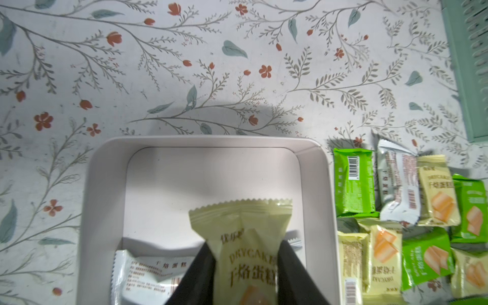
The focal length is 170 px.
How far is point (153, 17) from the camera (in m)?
0.196
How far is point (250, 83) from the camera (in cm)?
20.3
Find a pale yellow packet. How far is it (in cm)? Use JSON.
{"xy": [439, 214], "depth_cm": 20.0}
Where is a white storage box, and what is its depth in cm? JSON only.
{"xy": [153, 177], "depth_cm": 17.4}
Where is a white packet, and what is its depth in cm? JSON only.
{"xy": [397, 160], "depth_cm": 19.9}
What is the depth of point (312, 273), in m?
0.176
